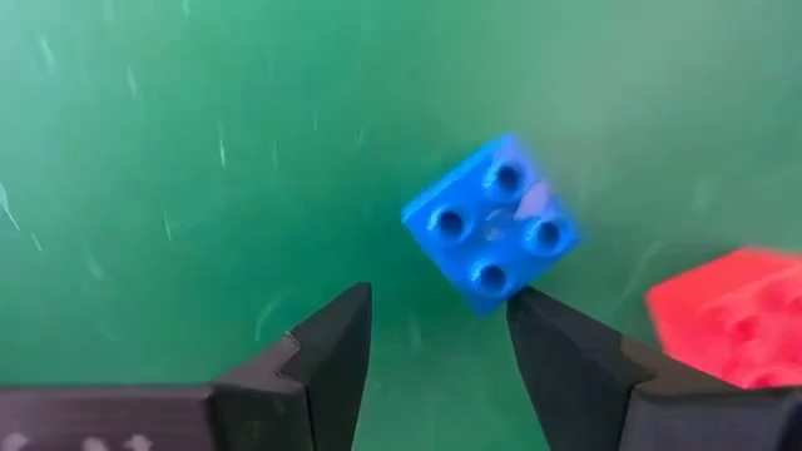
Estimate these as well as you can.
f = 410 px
- Distance of the red block at (724, 308) from the lens? Measure in cm. No need to be exact. Leave out the unit.
= 10
- Is the blue block at (489, 223) less than 4cm from the gripper's fingertips? Return a boolean.
= True
- Could you tell me how far to the left or right the red block at (724, 308) is from the fingers? Measure in cm. No need to be exact. Leave out the unit. Positive means left.
= -7
